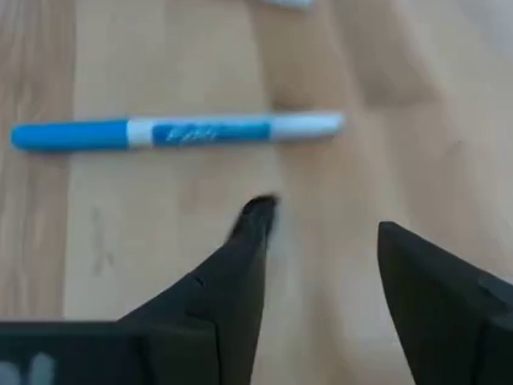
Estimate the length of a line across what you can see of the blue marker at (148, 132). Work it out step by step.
Real span ≈ 13.7 cm
Endpoints: (11, 138), (342, 124)
Span in the image = √((342 − 11)² + (138 − 124)²) = 331 px
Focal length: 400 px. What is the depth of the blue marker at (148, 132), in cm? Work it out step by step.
Depth = focal length × real span ÷ span in the image = 400 × 13.7 ÷ 331 = 16.6 cm
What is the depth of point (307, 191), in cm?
16.6
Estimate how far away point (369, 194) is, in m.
0.17
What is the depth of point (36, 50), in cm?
19.1
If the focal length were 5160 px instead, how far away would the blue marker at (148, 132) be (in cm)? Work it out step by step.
Depth = focal length × real span ÷ span in the image = 5160 × 13.7 ÷ 331 = 213.6 cm
